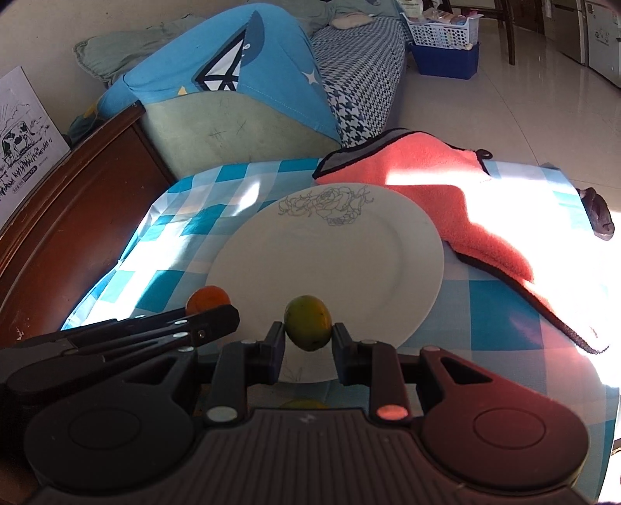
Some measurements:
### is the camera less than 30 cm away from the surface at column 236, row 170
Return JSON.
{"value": false}

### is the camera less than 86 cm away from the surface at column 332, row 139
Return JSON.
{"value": true}

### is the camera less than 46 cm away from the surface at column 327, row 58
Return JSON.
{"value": false}

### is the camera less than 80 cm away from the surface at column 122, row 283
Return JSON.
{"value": true}

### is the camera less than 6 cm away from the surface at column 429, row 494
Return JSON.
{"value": true}

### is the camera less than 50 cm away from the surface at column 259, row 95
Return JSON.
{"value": true}

